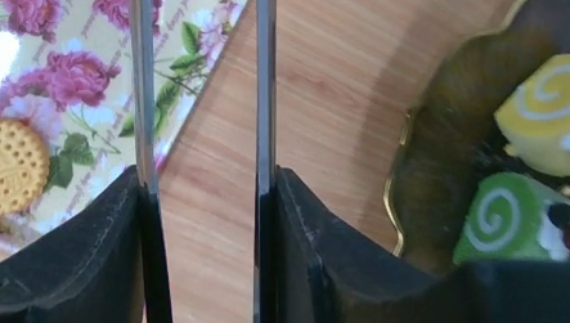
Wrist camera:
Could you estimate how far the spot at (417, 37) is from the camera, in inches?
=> It's roughly 12.6 inches from the lens.
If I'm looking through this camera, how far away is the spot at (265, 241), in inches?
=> Around 4.9 inches.
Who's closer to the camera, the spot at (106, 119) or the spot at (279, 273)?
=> The spot at (279, 273), it seems.
